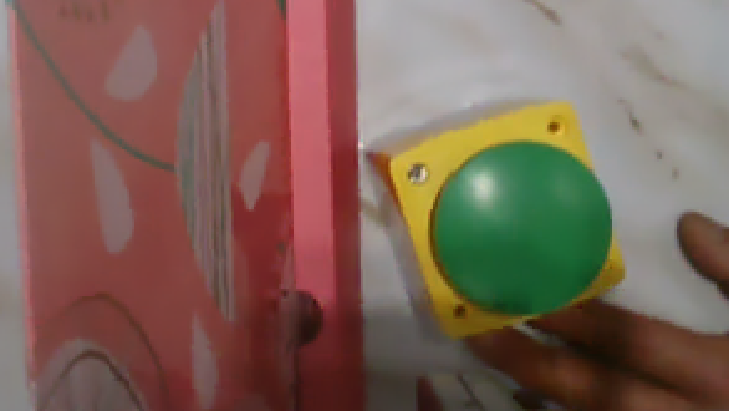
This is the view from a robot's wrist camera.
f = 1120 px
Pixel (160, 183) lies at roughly 31.4 centimeters from the camera.
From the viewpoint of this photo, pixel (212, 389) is 35.4 centimeters away.
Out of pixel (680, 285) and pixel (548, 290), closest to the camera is pixel (548, 290).
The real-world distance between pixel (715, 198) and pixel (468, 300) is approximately 15.1 centimeters.
